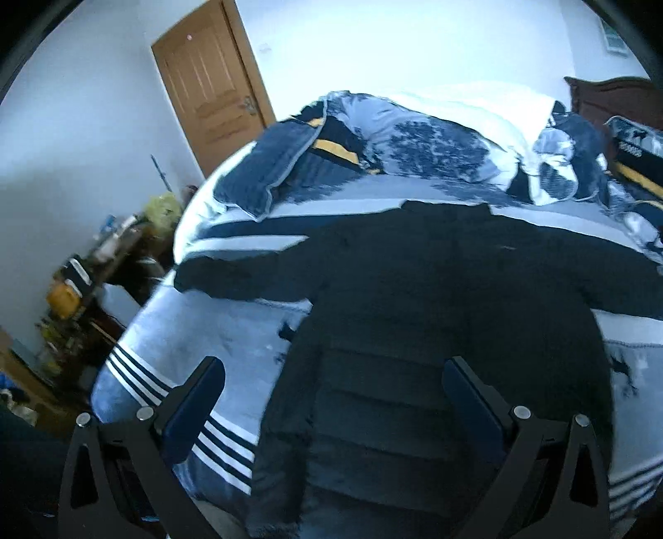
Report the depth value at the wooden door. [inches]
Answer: 59.8 inches
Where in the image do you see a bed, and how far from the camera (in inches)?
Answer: (207, 332), 19.2 inches
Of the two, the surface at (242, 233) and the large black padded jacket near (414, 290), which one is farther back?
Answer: the surface at (242, 233)
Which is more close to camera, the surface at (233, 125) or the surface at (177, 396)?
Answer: the surface at (177, 396)
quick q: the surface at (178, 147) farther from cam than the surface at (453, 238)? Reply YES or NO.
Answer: YES
